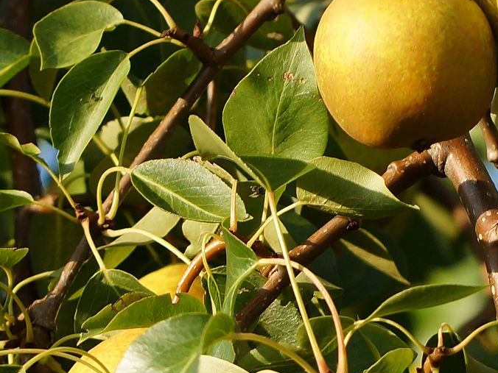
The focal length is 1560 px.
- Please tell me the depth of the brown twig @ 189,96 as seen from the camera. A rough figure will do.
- About 26 inches.
